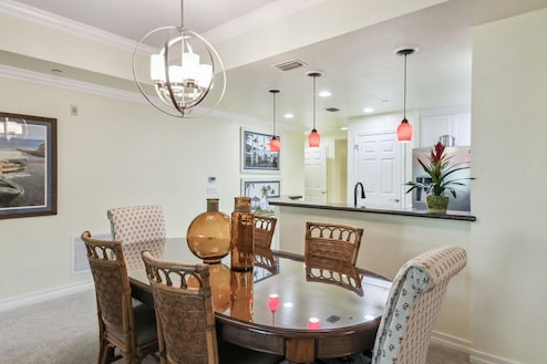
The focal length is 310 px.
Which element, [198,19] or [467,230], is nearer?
[467,230]

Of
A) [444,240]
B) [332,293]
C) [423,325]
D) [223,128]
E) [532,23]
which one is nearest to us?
[423,325]

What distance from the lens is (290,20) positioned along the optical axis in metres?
2.63

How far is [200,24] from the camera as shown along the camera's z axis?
9.94 feet

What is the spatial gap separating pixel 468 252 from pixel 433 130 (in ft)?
10.3

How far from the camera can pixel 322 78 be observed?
3333mm

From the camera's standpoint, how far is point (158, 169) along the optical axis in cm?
456

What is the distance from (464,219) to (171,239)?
2541 mm

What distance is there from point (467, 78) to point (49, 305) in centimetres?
508

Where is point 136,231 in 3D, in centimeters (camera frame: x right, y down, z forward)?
(-118, 43, 280)

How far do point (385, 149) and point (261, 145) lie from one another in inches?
92.6

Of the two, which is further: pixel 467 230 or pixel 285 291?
pixel 467 230

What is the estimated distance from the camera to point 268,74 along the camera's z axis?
3268mm

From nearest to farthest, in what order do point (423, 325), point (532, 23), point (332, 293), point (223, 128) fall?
1. point (423, 325)
2. point (332, 293)
3. point (532, 23)
4. point (223, 128)

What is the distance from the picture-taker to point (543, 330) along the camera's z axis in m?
2.01

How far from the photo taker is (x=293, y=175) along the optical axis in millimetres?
6958

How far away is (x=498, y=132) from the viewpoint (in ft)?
6.97

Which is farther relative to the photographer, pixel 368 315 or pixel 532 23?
pixel 532 23

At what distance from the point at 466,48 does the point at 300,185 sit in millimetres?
4903

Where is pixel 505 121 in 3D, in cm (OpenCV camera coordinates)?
(165, -43, 209)

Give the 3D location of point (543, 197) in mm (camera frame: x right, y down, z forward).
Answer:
(1796, 102, 1976)

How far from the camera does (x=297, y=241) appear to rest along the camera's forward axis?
362 cm

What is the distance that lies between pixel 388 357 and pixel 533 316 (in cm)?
157
